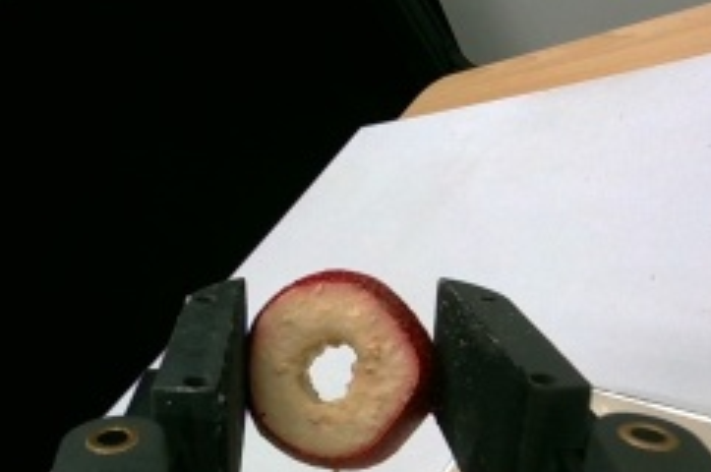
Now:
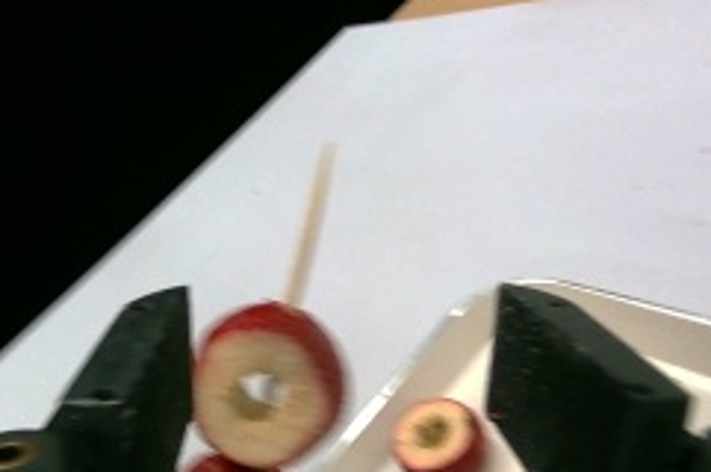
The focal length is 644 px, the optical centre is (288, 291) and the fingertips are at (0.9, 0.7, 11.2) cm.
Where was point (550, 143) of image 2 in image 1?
[563, 234]
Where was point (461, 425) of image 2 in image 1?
out of view
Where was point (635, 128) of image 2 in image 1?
[645, 215]
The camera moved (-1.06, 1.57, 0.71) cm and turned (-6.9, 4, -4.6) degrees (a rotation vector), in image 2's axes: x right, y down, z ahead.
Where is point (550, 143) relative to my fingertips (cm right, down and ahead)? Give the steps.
Match in image 1: (563, 234)
Lens distortion: small
Corrected for the turn = (563, 234) rotated by (6.9, -4, 4.6) degrees = (522, 178)
Disparity in y = 178 − 143 = 35 px
Pixels from centre = 178 − 291 = -113 px
Depth = (focal length × move down − pixels from centre × move ahead) ÷ disparity = (644 × 1.57 − (-113) × 0.71) ÷ 35 = (1011.08 − (-80.23)) ÷ 35 = 1091.31 ÷ 35 = 31.2 cm
Right of the camera = (x − centre x) × depth ÷ focal length = (550 − 288) × 31.2 ÷ 644 = 12.7 cm
Down from the camera = (y − centre y) × depth ÷ focal length = (143 − 291) × 31.2 ÷ 644 = -7.2 cm
Offset = (right, down, depth) − fingertips = (12.7, -7.2, 31.2) − (0.9, 0.7, 11.2) = (11.8, -7.9, 20.0) cm
Is that point where the fingertips would close? no
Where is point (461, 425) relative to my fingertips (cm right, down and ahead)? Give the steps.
Match in image 1: out of view, so can't triangulate
Estimated depth ≈ 19.8 cm
Right of the camera = (x − centre x) × depth ÷ focal length = (461 − 288) × 19.8 ÷ 644 = 5.3 cm
Down from the camera = (y − centre y) × depth ÷ focal length = (425 − 291) × 19.8 ÷ 644 = 4.1 cm
Offset = (right, down, depth) − fingertips = (5.3, 4.1, 19.8) − (0.9, 0.7, 11.2) = (4.4, 3.4, 8.6) cm
Is that point where the fingertips would close? no
